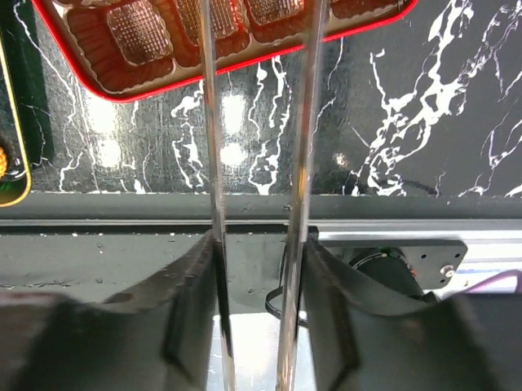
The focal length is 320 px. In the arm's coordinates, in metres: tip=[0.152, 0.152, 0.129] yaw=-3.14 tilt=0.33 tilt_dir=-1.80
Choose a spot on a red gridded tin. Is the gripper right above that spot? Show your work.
Red gridded tin: pixel (131, 49)
Spot straight below the gripper: (249, 142)
Error right in the picture ≈ -0.073 m
Error up in the picture ≈ 0.071 m
Picture right, in the arm's axes = (cos(yaw), sin(yaw)) = (cos(-3.14), sin(-3.14)) = (-1.000, -0.002)
Picture up, in the arm's axes = (-sin(yaw), cos(yaw)) = (0.002, -1.000)
Move = error right · picture right + error up · picture up = -0.073 · (-1.000, -0.002) + 0.071 · (0.002, -1.000) = (0.073, -0.071) m
Target = tip + move = (0.152, 0.152) + (0.073, -0.071) = (0.225, 0.081) m
Length of the move = √(0.073² + (-0.071)²) = 0.102 m
Lined up (within 0.02 m)? 0.102 ≥ 0.02, so no
